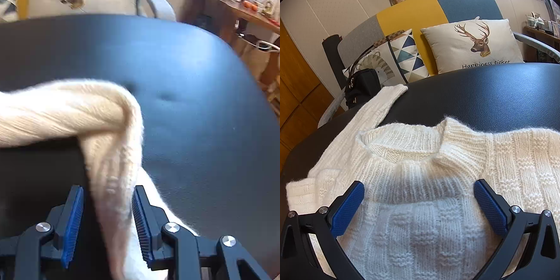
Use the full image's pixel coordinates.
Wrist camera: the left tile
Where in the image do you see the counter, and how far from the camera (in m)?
(205, 108), 0.275 m

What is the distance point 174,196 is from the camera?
191mm

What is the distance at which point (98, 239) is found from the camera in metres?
0.148

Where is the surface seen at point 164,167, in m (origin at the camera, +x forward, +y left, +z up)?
(0.209, -0.027, -0.030)

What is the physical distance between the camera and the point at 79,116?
6.20 inches

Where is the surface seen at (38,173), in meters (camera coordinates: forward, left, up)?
(0.168, 0.098, -0.033)

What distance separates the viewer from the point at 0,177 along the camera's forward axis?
0.513ft

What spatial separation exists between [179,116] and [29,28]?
40.6cm

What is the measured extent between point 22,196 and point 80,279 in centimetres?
9.4

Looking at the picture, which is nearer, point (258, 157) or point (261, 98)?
point (258, 157)

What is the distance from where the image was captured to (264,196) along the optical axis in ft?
0.686

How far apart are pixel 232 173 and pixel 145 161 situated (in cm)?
11.2

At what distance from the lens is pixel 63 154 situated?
18.4 centimetres

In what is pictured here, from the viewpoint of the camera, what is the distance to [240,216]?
18.9cm

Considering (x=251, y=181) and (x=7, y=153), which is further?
(x=251, y=181)

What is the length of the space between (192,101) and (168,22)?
31.0 centimetres

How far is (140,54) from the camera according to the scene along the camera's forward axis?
0.331 m

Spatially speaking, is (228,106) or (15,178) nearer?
(15,178)
